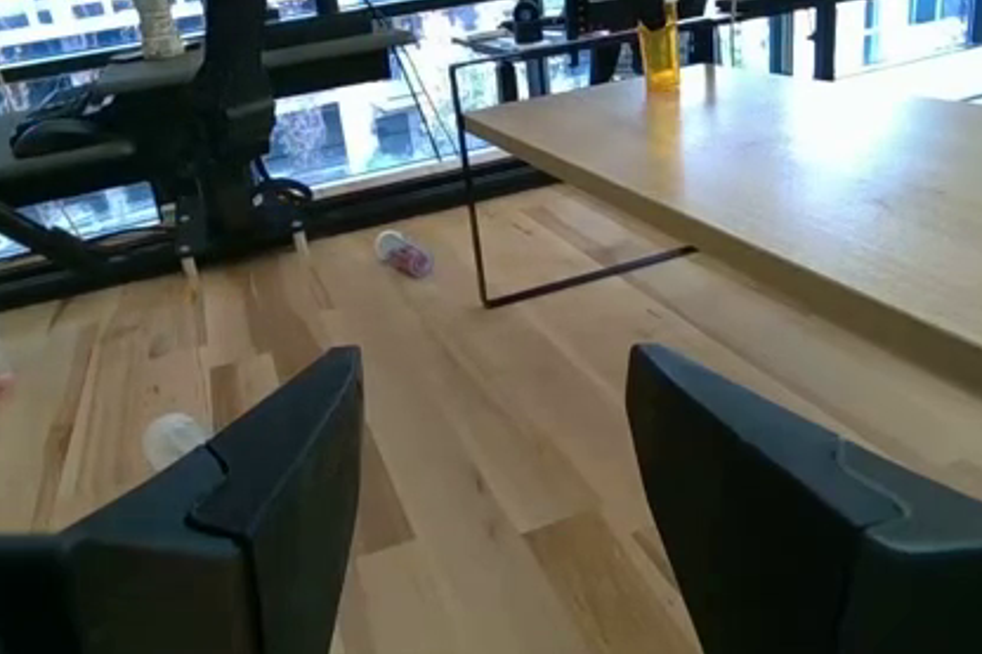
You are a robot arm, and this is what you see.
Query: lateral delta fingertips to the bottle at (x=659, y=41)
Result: That's 132 mm to the right.
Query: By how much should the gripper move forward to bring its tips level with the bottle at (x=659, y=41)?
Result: 408 mm along the approach axis.
